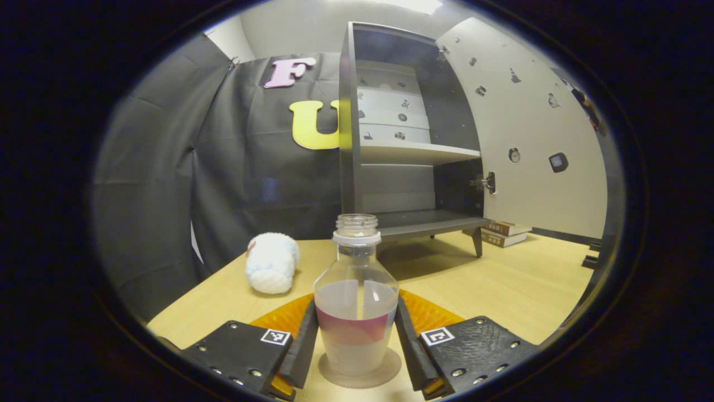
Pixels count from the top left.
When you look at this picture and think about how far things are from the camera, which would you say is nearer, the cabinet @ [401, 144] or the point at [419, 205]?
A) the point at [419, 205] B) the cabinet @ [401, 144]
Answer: B
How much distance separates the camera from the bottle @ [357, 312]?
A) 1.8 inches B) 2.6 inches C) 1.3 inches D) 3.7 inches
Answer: D
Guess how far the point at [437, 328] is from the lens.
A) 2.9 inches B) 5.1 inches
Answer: A
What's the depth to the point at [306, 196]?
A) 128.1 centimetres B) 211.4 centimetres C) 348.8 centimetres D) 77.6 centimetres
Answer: D
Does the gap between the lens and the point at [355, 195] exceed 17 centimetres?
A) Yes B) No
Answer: A
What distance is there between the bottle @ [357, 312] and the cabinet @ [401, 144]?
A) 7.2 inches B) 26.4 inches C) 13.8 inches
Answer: C
